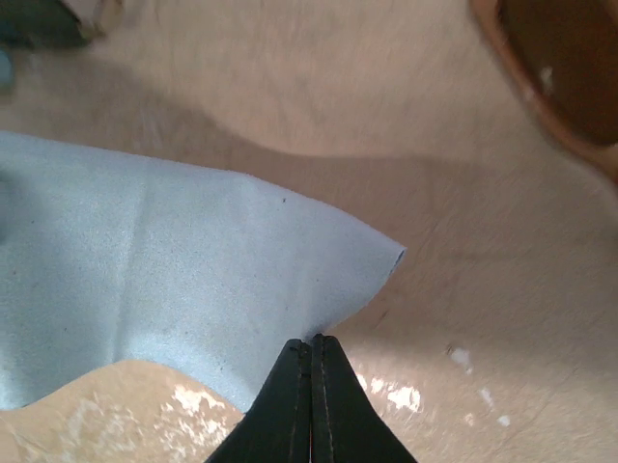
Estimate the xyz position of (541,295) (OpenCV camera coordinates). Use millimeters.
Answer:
(75, 21, 122)

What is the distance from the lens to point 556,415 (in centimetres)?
12.3

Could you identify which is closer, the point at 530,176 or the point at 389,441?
the point at 389,441

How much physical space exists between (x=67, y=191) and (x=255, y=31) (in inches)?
3.18

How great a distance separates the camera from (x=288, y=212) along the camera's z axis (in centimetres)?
10.3

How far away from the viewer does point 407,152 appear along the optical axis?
0.125 m

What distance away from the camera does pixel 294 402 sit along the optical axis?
65mm

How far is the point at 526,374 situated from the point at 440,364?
0.028m

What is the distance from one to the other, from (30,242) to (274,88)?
0.297 ft

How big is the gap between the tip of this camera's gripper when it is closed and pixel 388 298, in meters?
0.044

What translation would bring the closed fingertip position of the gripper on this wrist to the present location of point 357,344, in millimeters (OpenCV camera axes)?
(16, 7, 37)

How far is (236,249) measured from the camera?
107 mm

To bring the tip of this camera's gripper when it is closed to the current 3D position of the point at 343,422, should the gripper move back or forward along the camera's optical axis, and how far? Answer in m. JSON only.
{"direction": "back", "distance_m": 0.037}

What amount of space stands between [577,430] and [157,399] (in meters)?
0.150

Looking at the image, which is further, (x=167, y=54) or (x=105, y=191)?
(x=167, y=54)

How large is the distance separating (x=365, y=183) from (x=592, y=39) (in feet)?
0.226

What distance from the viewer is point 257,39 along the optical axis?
131 millimetres

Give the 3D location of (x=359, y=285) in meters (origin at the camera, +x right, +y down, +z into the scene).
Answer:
(0.012, 0.013, 0.087)

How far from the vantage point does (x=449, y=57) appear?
0.121 metres

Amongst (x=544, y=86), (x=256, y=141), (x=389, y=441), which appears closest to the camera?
(x=389, y=441)

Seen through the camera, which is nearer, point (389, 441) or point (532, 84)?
point (389, 441)

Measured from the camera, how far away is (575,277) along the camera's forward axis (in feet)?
0.392

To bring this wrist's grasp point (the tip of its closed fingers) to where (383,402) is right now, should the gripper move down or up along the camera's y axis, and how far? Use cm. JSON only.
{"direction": "down", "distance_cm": 2.8}

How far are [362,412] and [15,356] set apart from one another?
0.354 feet

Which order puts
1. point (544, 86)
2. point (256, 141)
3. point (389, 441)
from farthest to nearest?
point (256, 141) > point (544, 86) > point (389, 441)

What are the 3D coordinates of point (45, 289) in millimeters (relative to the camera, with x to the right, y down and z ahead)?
(-79, 18, 112)

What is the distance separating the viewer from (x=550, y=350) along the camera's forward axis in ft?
0.401
